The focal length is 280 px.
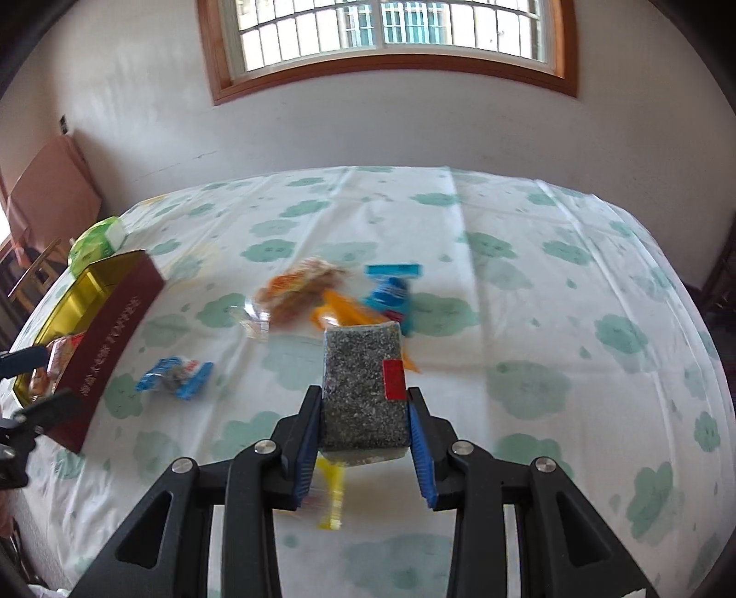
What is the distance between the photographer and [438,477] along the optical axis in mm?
69

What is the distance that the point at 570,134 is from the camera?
706mm

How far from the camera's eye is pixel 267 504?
0.200 ft

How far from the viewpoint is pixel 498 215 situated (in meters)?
0.315

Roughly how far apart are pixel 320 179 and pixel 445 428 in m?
0.460

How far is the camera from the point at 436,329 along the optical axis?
203 millimetres

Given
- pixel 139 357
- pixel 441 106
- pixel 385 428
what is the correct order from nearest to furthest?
pixel 385 428 < pixel 139 357 < pixel 441 106

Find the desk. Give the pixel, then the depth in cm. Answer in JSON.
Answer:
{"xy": [552, 285], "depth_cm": 22.3}

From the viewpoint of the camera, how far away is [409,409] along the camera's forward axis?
0.105 metres

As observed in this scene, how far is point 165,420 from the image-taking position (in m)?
0.164

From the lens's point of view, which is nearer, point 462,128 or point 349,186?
point 349,186

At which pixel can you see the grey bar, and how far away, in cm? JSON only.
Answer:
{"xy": [365, 389], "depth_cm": 10.9}

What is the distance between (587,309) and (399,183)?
1.042ft

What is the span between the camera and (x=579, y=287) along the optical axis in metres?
0.220

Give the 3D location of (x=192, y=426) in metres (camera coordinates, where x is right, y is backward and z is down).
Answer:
(-0.119, -0.162, 0.076)

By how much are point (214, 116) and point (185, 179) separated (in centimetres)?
44.2

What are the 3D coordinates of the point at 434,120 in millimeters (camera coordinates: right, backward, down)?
(273, -852, -748)

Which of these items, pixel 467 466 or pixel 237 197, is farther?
pixel 237 197

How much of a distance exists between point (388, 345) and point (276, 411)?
95 millimetres
